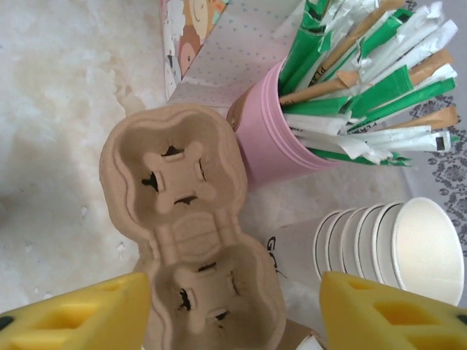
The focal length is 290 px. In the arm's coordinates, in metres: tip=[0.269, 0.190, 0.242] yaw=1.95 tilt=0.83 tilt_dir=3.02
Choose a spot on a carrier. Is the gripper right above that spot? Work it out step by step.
Carrier: at (182, 203)
Where the gripper would land: (144, 266)
Offset right in the picture ≈ 0.032 m
Offset up in the picture ≈ 0.052 m
Picture right, in the arm's axes = (cos(yaw), sin(yaw)) = (cos(1.95), sin(1.95)) = (-0.370, 0.929)
Picture up, in the arm's axes = (-sin(yaw), cos(yaw)) = (-0.929, -0.370)
Move = offset right × picture right + offset up × picture up = 0.032 × (-0.370, 0.929) + 0.052 × (-0.929, -0.370) = (-0.060, 0.010) m
Goal = tip + move = (0.269, 0.190) + (-0.060, 0.010) = (0.209, 0.200) m
Length of the move = √((-0.060)² + 0.010²) = 0.061 m
Lined up (within 0.02 m)? 0.061 ≥ 0.02, so no
